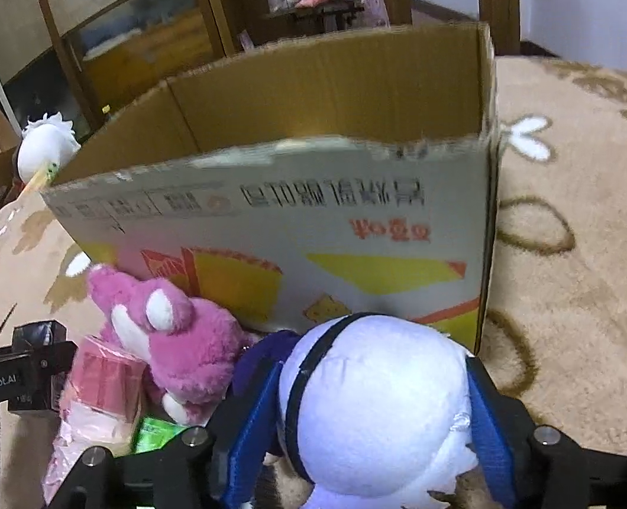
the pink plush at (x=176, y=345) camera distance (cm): 15
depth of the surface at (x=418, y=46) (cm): 18
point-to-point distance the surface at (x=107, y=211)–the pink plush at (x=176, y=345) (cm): 7
